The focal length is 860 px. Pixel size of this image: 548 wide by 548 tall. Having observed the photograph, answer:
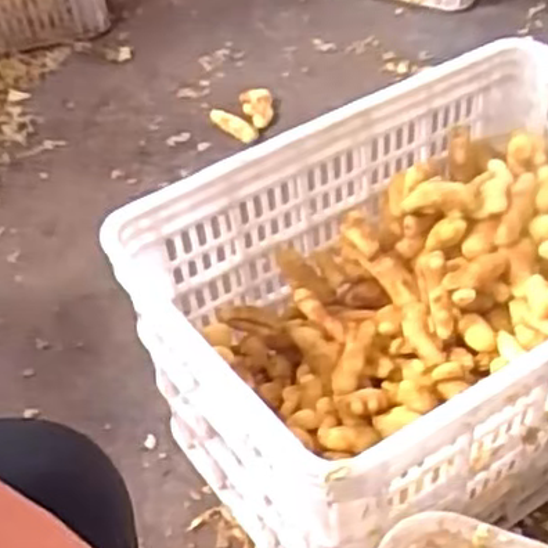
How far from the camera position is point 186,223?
2.734 ft

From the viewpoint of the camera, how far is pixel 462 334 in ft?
2.83

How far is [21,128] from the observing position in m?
1.42

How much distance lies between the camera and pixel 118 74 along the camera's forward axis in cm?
150.3

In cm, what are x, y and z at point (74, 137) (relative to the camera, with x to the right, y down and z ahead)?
(-30.2, -20.4, 141.4)

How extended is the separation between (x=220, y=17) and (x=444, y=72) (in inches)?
32.22

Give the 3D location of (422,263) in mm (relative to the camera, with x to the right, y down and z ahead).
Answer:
(157, -11, 900)

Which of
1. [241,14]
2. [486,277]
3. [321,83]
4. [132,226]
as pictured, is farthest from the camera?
[241,14]

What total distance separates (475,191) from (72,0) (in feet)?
3.00

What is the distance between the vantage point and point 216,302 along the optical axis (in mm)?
920

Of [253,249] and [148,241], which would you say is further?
[253,249]

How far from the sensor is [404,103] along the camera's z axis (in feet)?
2.96

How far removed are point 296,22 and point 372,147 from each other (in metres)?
0.78

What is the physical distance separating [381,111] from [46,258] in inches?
20.46

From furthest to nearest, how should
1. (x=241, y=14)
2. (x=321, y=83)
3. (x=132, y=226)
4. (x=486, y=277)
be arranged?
(x=241, y=14)
(x=321, y=83)
(x=486, y=277)
(x=132, y=226)

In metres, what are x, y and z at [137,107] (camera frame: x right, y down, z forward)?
(-0.208, -0.256, 1.435)

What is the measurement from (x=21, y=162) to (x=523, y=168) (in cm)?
76.1

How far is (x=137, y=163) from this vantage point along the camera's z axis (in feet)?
4.45

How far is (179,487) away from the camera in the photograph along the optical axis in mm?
918

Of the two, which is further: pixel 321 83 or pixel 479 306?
pixel 321 83

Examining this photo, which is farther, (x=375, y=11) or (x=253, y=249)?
(x=375, y=11)

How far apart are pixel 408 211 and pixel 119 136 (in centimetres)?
63.3

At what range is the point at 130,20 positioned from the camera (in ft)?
5.47
